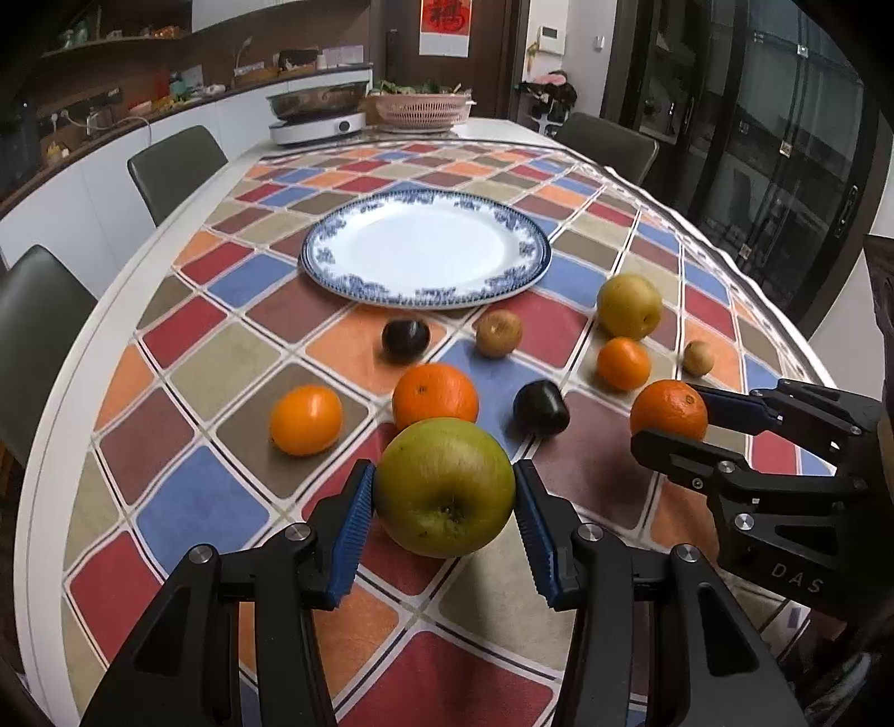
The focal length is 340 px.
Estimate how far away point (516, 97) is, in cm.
166.7
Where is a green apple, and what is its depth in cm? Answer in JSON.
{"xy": [445, 480], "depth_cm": 9.5}
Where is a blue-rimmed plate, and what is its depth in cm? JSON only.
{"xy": [408, 248], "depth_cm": 27.8}
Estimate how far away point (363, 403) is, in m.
0.181
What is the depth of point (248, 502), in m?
0.140
